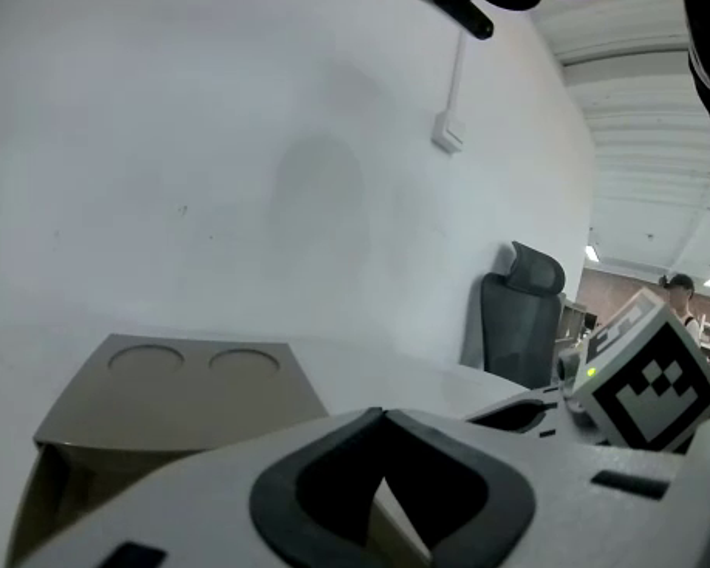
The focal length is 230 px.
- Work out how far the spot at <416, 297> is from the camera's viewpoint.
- 24.8 inches or so.
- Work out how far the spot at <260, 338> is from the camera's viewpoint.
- 17.2 inches or so.
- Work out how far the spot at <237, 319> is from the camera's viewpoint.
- 16.6 inches or so.
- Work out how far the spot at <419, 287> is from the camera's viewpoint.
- 24.6 inches or so.
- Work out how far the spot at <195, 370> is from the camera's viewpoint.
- 8.3 inches or so.
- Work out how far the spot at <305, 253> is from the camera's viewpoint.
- 18.2 inches or so.
